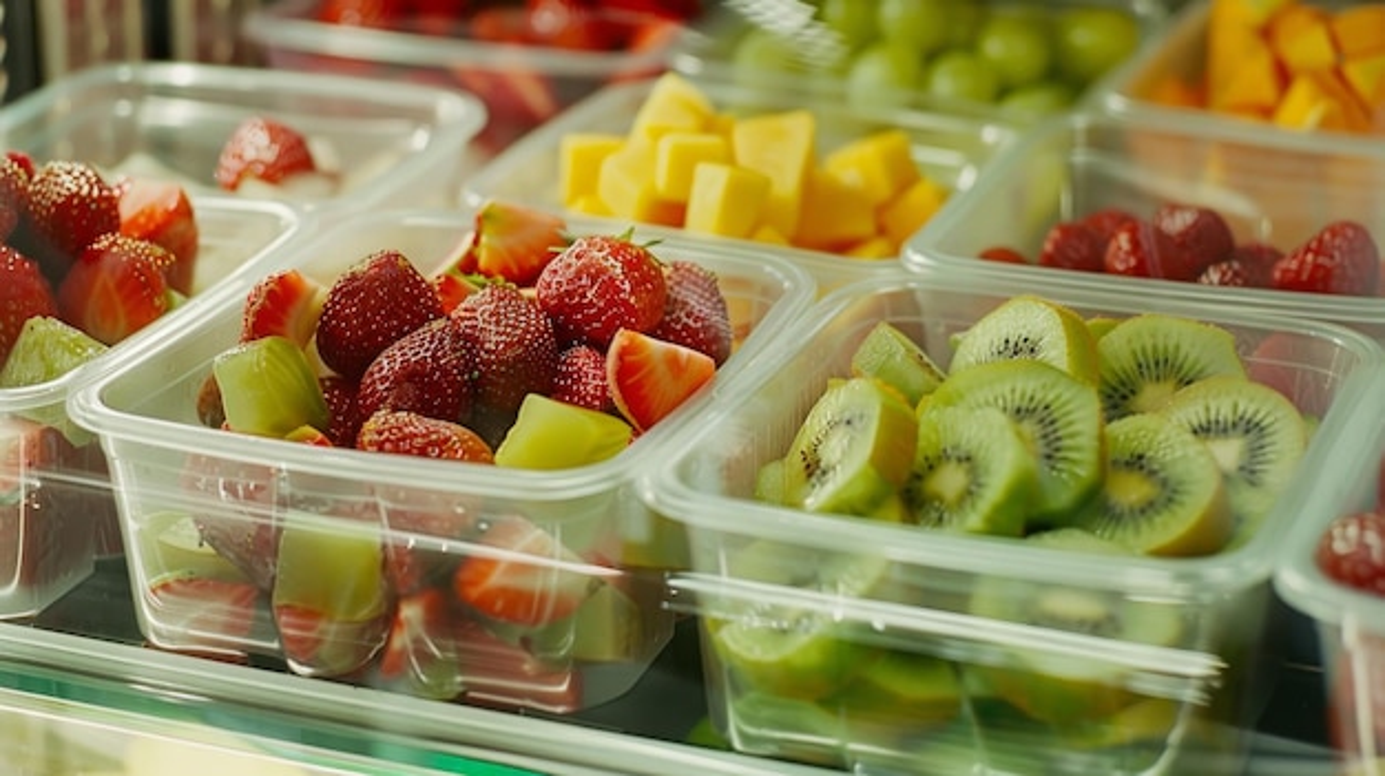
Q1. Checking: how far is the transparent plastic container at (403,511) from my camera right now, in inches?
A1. ~32.3 inches

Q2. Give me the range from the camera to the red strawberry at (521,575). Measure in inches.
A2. ~32.0 inches

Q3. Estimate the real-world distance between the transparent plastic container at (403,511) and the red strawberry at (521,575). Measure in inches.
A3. ~1.4 inches

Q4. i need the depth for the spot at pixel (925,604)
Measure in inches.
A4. ~30.3 inches

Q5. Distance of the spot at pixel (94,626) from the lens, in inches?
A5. ~34.7 inches

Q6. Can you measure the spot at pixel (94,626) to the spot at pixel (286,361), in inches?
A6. ~3.7 inches

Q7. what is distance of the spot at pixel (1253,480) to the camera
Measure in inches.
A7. ~31.8 inches

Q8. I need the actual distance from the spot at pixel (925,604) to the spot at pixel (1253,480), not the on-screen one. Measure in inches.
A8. ~4.0 inches

